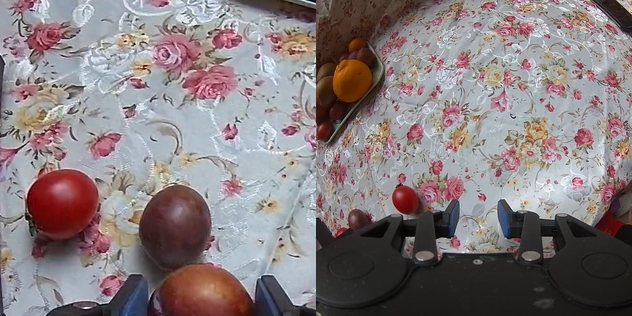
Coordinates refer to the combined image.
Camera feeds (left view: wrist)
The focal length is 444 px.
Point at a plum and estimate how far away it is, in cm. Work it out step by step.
Pixel: (175, 225)
Opposite edges: (141, 240), (210, 213)
Span in the image = √((210 − 141)² + (240 − 213)²) = 74 px
Real span ≈ 3.5 cm
Depth = focal length × real span ÷ span in the image = 444 × 3.5 ÷ 74 = 21.0 cm
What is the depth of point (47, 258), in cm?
21.6
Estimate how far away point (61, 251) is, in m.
0.217
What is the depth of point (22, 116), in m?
0.234
